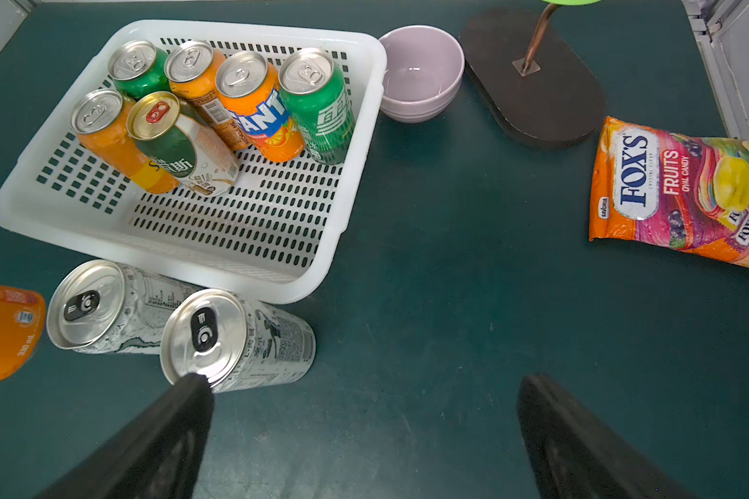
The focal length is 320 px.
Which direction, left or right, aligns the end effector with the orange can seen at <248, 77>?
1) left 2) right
1) left

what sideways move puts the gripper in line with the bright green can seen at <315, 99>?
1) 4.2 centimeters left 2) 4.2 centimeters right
1) 4.2 centimeters left

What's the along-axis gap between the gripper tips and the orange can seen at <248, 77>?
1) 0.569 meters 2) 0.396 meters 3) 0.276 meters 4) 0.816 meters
3) 0.276 meters

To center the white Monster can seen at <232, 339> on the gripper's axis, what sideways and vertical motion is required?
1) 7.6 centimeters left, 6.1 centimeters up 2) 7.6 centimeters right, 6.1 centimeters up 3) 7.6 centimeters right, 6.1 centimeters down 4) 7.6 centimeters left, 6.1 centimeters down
4) 7.6 centimeters left, 6.1 centimeters down

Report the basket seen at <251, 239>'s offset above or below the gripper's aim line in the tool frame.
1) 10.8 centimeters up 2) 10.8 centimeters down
2) 10.8 centimeters down

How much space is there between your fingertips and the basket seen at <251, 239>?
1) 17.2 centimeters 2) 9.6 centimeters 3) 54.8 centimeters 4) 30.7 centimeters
4) 30.7 centimeters

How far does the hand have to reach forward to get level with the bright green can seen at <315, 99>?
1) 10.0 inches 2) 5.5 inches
1) 10.0 inches

